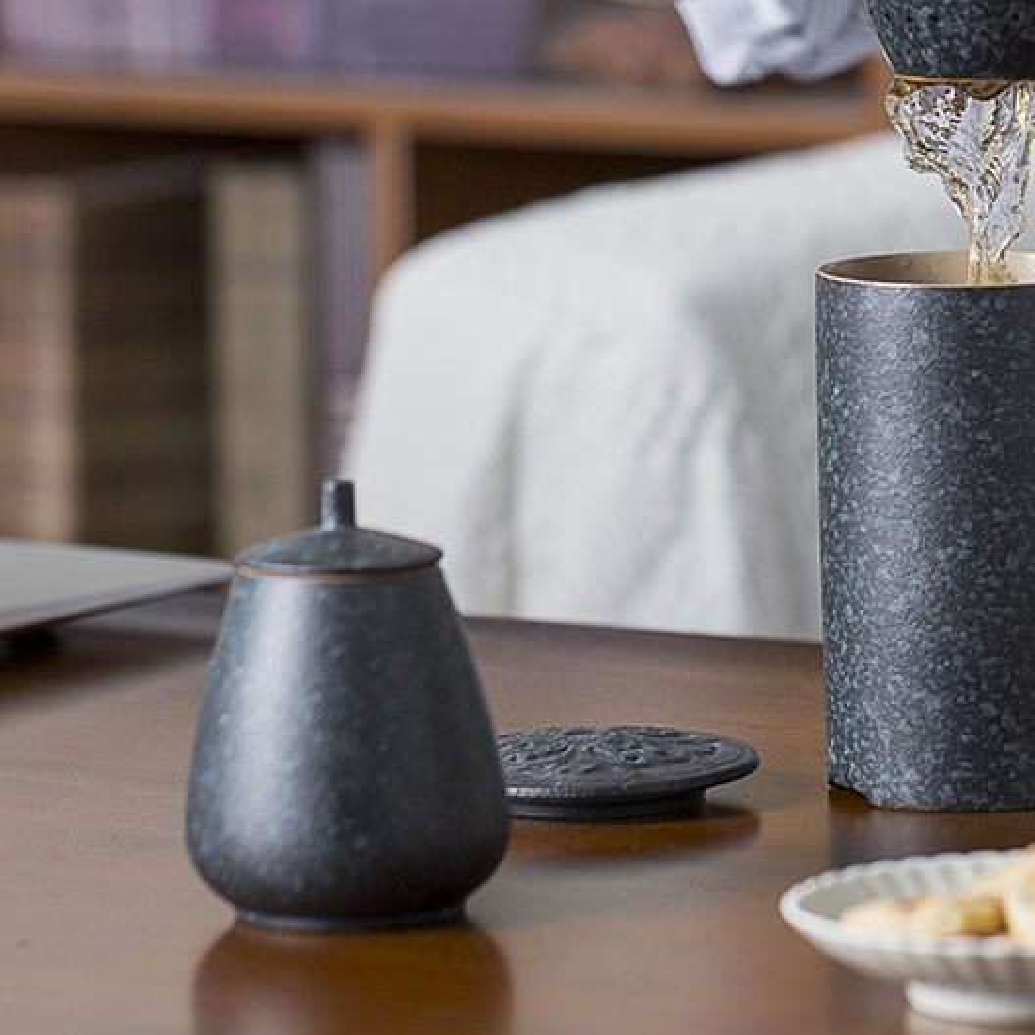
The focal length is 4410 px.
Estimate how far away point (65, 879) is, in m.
1.149
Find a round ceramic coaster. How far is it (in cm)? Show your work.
Pixel: (616, 769)
Opposite edges: (502, 775), (755, 763)
Size in pixels = √((755 - 502)² + (775 - 763)²) = 253 px
Actual size ≈ 7.0 cm
Depth = focal length · actual size / size in pixels = 4410 · 7.0 / 253 = 122.0 cm
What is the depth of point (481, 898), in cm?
113.2
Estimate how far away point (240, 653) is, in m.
1.099
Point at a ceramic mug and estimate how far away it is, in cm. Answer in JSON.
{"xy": [1014, 518], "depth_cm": 119.2}
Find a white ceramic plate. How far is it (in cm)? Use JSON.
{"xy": [1002, 959], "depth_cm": 101.2}
